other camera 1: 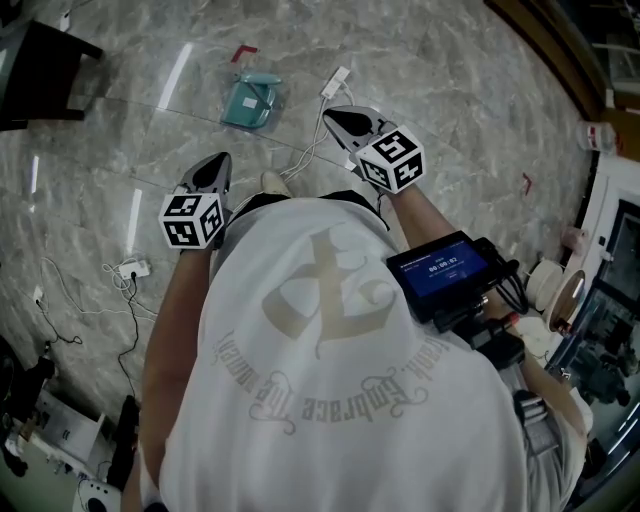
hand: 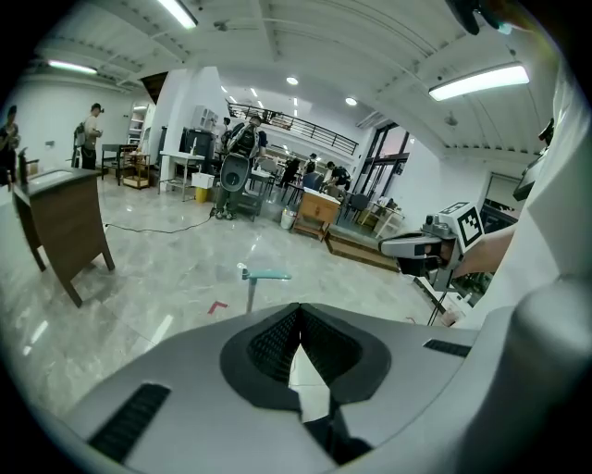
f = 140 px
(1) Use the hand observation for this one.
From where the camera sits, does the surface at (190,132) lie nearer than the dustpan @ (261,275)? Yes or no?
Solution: No
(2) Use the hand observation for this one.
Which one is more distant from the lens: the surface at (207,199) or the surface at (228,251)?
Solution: The surface at (207,199)
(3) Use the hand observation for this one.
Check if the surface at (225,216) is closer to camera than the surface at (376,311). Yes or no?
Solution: No
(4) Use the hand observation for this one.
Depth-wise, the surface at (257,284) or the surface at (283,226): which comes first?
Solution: The surface at (257,284)
